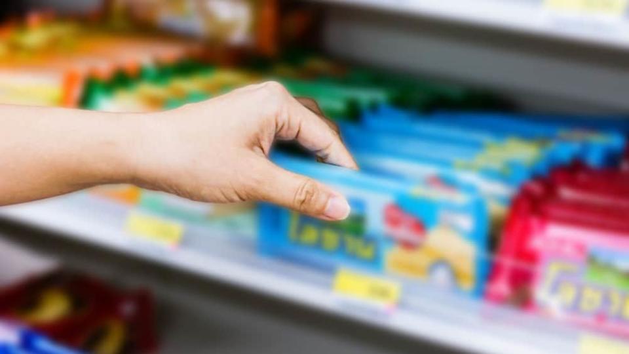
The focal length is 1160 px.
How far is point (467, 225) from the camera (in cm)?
74.8
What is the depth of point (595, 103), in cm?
95.1
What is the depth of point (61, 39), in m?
1.03
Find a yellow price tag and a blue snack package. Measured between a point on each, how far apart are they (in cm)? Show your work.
Yellow price tag: at (367, 288), depth ≈ 78.7 cm
Blue snack package: at (386, 229), depth ≈ 77.3 cm
Gap in the image plane ≈ 4.2 cm
Depth gap = 78.7 - 77.3 = 1.4 cm
Total distance = √(gap in the image plane² + depth gap²) = √(4.2² + 1.4²) = 4.4 cm
